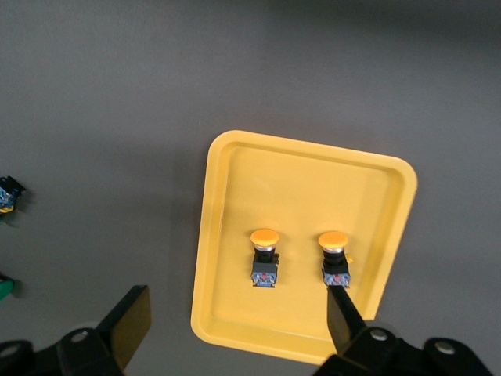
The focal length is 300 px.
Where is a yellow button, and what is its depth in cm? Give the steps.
Pixel: (264, 236)
Endpoints: (250, 237), (278, 237)
Size in the image = 278 - 250 = 28 px
Actual size ≈ 3.8 cm
Distance = focal length · actual size / size in the image = 300 · 3.8 / 28 = 40.7 cm
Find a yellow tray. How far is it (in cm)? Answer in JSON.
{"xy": [303, 189], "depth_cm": 41.9}
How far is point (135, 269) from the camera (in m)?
0.484
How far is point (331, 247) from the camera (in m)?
0.402
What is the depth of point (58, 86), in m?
0.414
